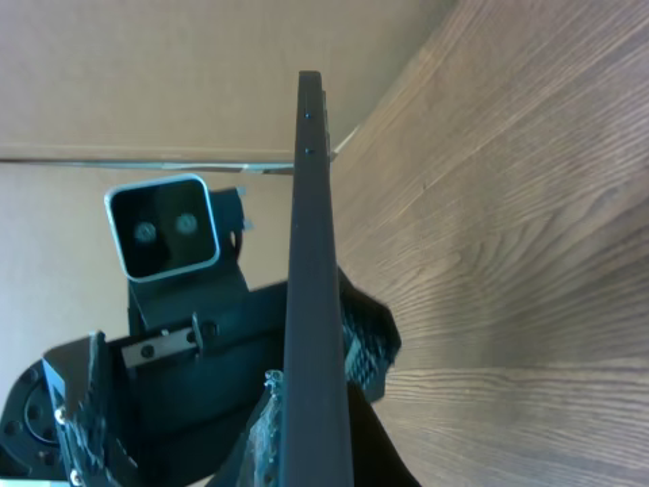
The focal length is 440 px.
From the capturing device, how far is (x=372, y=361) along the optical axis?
166 mm

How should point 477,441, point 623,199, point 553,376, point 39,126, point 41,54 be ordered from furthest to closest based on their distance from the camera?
point 39,126 > point 41,54 > point 477,441 > point 553,376 > point 623,199

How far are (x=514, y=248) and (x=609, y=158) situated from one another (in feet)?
0.374

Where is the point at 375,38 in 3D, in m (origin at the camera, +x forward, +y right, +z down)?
(0.520, 0.061, -0.245)

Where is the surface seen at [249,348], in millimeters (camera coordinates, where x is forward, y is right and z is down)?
(202, -34, 48)

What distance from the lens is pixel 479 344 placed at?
0.449m

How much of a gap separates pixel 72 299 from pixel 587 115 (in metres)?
0.813

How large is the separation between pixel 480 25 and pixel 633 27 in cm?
16.4

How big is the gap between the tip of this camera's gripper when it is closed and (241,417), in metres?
0.112

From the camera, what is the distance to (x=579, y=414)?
34.2 centimetres

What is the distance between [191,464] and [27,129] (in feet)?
2.384

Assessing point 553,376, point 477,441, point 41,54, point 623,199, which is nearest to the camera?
point 623,199

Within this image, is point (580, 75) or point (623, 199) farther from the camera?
point (580, 75)

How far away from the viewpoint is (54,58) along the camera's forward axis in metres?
0.534

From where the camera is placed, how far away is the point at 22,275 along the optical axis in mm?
770

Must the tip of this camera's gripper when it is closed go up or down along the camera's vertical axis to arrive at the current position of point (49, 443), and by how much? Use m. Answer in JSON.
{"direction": "down", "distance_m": 0.063}

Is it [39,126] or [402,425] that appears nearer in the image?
[402,425]

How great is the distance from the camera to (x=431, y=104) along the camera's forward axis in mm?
511

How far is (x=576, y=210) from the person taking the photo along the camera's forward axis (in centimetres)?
33.7

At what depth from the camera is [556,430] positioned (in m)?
0.363

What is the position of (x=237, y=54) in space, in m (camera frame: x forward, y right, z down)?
(0.535, -0.106, -0.231)

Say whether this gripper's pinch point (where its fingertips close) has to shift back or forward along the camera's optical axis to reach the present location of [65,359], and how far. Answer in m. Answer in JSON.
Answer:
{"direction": "forward", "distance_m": 0.061}

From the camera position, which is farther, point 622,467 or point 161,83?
point 161,83

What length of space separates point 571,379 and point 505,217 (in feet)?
0.490

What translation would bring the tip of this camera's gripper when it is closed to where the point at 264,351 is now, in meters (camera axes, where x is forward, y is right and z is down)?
(0.109, -0.028, 0.015)

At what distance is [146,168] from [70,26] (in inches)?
16.23

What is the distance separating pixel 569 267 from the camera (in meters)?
0.345
